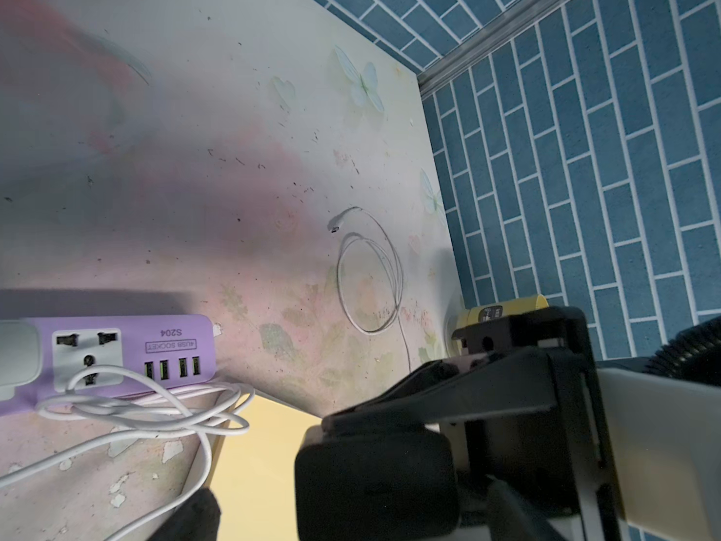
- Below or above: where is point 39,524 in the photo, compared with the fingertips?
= Below
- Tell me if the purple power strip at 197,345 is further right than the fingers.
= No
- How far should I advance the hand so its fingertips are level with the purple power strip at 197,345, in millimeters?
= 146
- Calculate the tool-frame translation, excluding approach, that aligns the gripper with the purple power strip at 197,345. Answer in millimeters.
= 116 left, then 50 down
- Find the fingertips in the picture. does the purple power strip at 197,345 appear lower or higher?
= Higher
